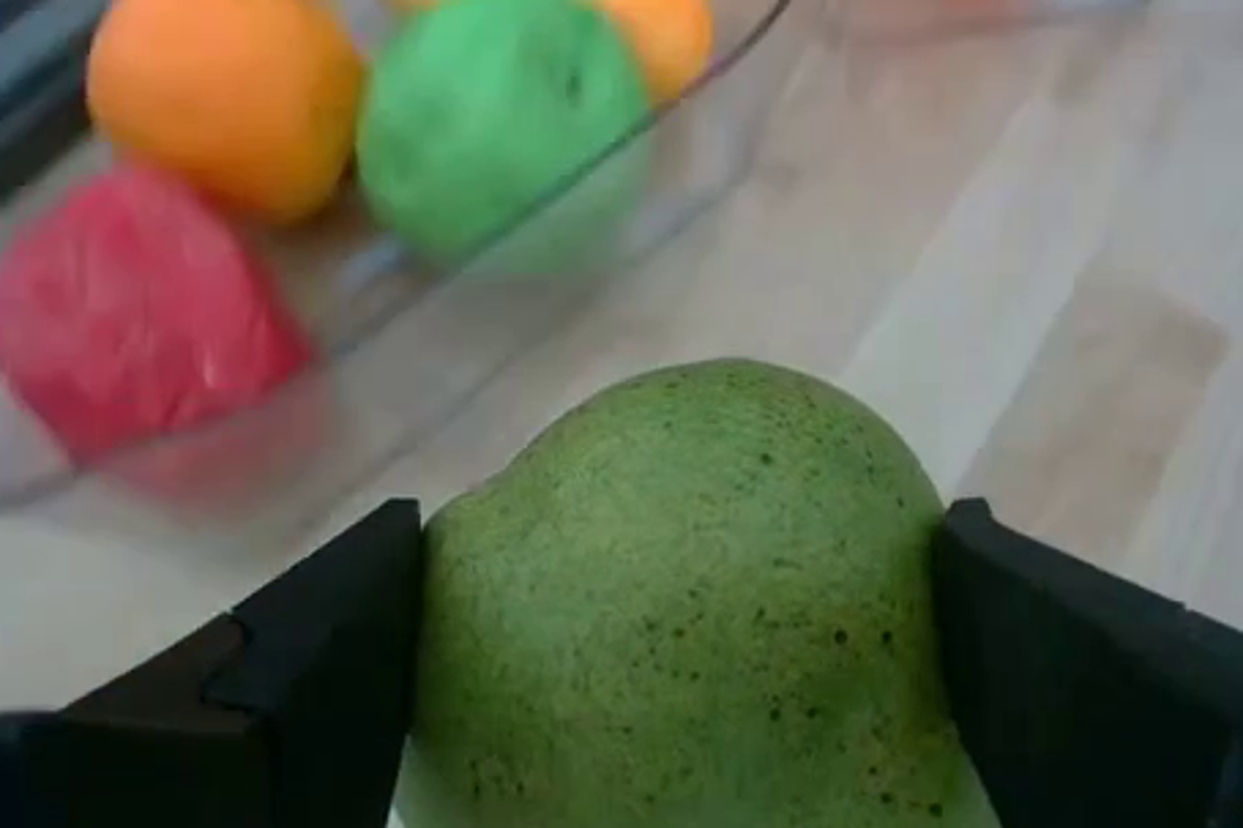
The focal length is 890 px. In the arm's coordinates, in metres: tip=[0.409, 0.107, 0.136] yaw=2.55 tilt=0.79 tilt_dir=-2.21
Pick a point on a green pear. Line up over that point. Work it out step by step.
Green pear: pixel (681, 695)
Going straight down, the gripper lands at: (681, 533)
Gap right in the image ≈ -0.003 m
Gap up in the image ≈ -0.021 m
Image right, in the arm's axes = (cos(yaw), sin(yaw)) = (cos(2.55), sin(2.55)) = (-0.830, 0.558)
Image up, in the arm's axes = (-sin(yaw), cos(yaw)) = (-0.558, -0.830)
Move = gap right × image right + gap up × image up = -0.003 × (-0.830, 0.558) + (-0.021) × (-0.558, -0.830) = (0.014, 0.016) m
Goal = tip + move = (0.409, 0.107) + (0.014, 0.016) = (0.423, 0.123) m
Length of the move = √(0.014² + 0.016²) = 0.021 m
Lined up to begin with (within 0.02 m)? 0.021 ≥ 0.02, so no
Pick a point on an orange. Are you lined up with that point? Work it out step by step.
Orange: pixel (225, 61)
Going straight down, the gripper lands at: (681, 533)
Gap right in the image ≈ -0.107 m
Gap up in the image ≈ 0.149 m
Image right, in the arm's axes = (cos(yaw), sin(yaw)) = (cos(2.55), sin(2.55)) = (-0.830, 0.558)
Image up, in the arm's axes = (-sin(yaw), cos(yaw)) = (-0.558, -0.830)
Move = gap right × image right + gap up × image up = -0.107 × (-0.830, 0.558) + 0.149 × (-0.558, -0.830) = (0.006, -0.183) m
Goal = tip + move = (0.409, 0.107) + (0.006, -0.183) = (0.415, -0.076) m
Length of the move = √(0.006² + (-0.183)²) = 0.183 m
Lined up (within 0.02 m)? 0.183 ≥ 0.02, so no
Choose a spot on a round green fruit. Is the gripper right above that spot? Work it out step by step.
Round green fruit: pixel (504, 83)
Going straight down, the gripper lands at: (681, 533)
Gap right in the image ≈ -0.031 m
Gap up in the image ≈ 0.126 m
Image right, in the arm's axes = (cos(yaw), sin(yaw)) = (cos(2.55), sin(2.55)) = (-0.830, 0.558)
Image up, in the arm's axes = (-sin(yaw), cos(yaw)) = (-0.558, -0.830)
Move = gap right × image right + gap up × image up = -0.031 × (-0.830, 0.558) + 0.126 × (-0.558, -0.830) = (-0.045, -0.122) m
Goal = tip + move = (0.409, 0.107) + (-0.045, -0.122) = (0.364, -0.015) m
Length of the move = √((-0.045)² + (-0.122)²) = 0.130 m
Lined up (within 0.02 m)? 0.130 ≥ 0.02, so no
